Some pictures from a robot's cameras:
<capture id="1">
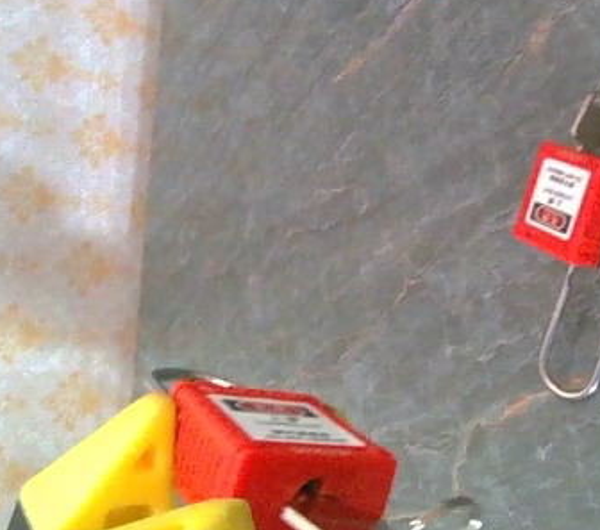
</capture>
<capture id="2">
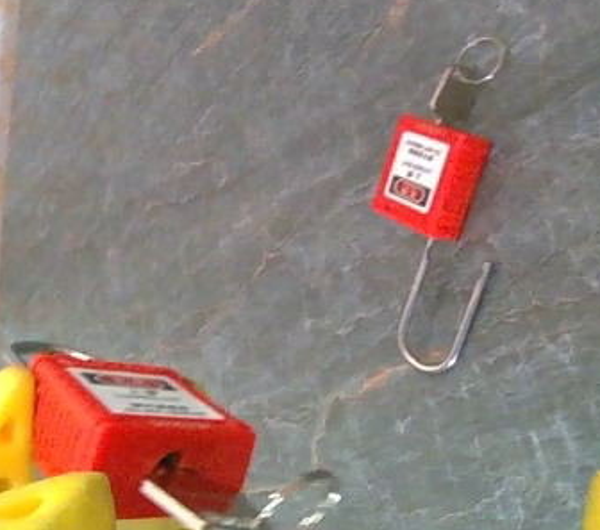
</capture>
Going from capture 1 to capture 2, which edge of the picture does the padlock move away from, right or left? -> right
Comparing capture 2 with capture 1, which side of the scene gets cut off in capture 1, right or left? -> right
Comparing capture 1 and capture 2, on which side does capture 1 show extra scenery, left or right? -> left
